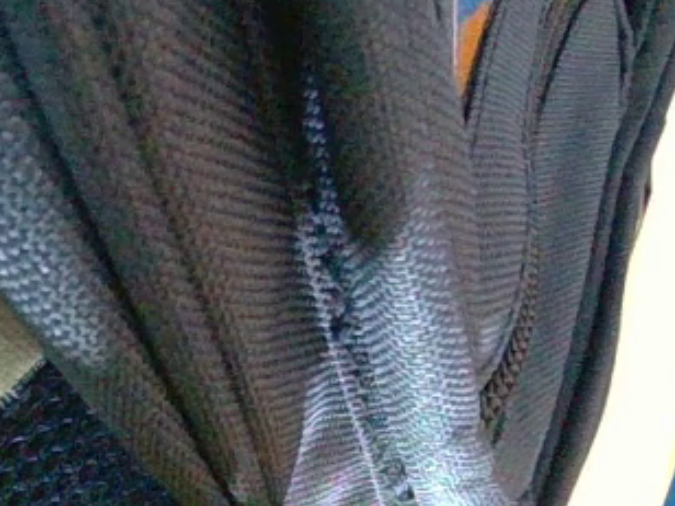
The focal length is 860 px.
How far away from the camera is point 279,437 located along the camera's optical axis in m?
0.091

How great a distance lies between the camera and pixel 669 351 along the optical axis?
0.792 m

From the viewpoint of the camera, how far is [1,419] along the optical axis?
9.9cm

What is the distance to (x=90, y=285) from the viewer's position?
0.074 m

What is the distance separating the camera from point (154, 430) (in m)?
0.080

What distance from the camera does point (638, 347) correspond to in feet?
2.627

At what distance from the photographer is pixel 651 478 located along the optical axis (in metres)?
0.774

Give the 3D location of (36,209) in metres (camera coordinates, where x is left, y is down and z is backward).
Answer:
(0.025, -0.004, -0.070)

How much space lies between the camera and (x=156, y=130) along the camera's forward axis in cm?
7.3

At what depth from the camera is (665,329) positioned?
0.797 m
